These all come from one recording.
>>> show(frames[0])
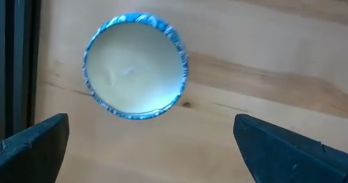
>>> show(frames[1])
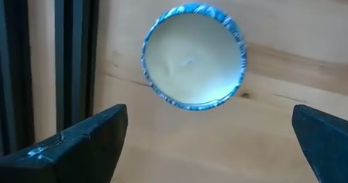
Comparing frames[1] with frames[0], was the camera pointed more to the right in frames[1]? No
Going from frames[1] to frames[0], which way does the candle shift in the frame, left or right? Left
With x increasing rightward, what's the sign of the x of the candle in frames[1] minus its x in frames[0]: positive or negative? Positive
